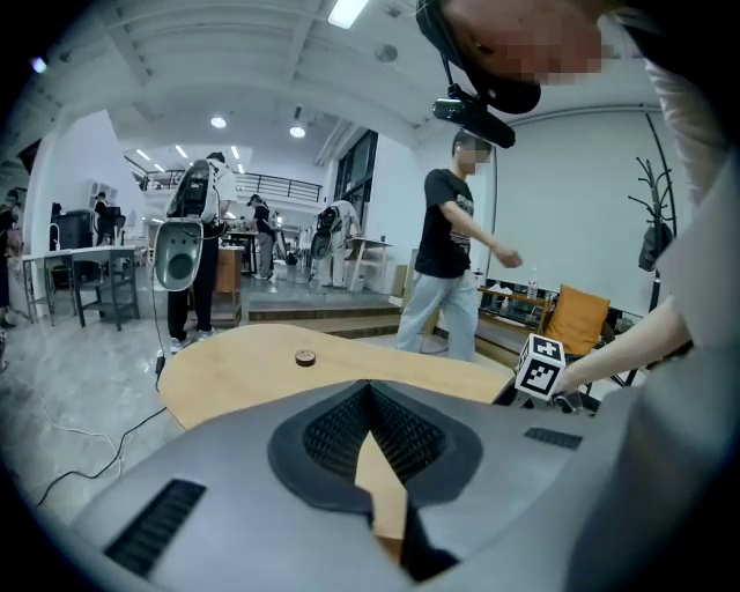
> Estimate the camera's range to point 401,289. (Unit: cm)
Roughly 244.6 centimetres
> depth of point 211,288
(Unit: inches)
Roughly 42.7 inches
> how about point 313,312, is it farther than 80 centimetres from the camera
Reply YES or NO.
YES
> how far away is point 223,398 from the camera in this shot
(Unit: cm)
Roughly 25.8 centimetres
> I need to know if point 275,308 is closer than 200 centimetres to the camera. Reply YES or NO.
YES
